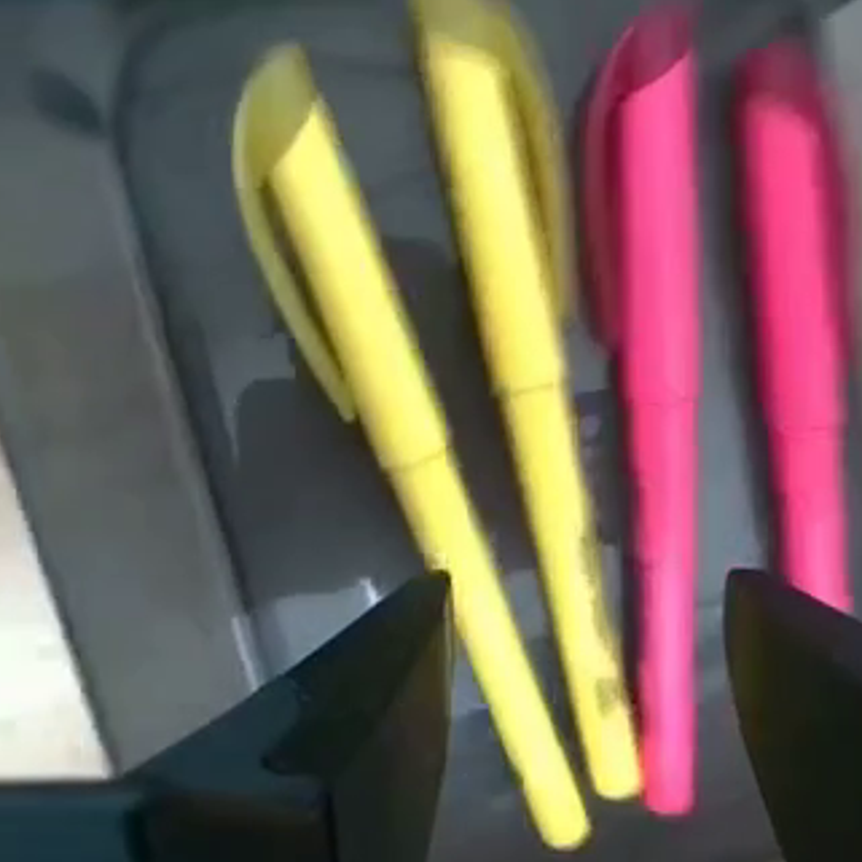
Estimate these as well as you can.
| the yellow marker located at (291,170) offset from the gripper tips along pointing direction | 1.2 inches. |
| the yellow marker located at (291,170) sideways correction | Left 1.6 inches. |
